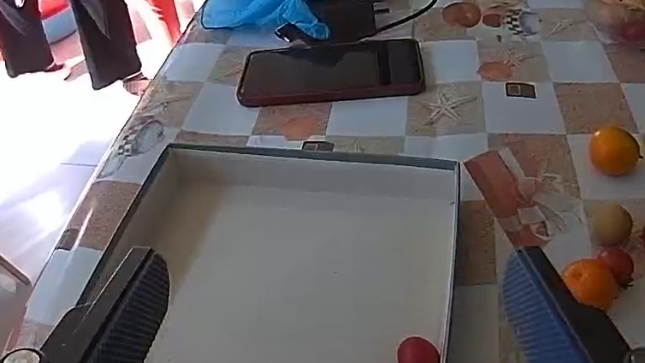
I'm trying to figure out the layout here. Is the small red fruit at 416,354 on the left or the right of the white tray at 306,264 in the photo?
=> right
Picture-wise, does getting the white tray at 306,264 to the small red fruit at 416,354 require moving it down or up?
=> down
With the small red fruit at 416,354 as the destination, does the phone travel closer to the camera or farther from the camera?
=> closer
Tell me the move, in the camera's own directions (left/right, up/down, forward/back), that brings the white tray at 306,264 to where the phone at 378,68 is. (Unit: m) Positive means left and down and forward.
=> (-0.055, -0.134, 0.138)
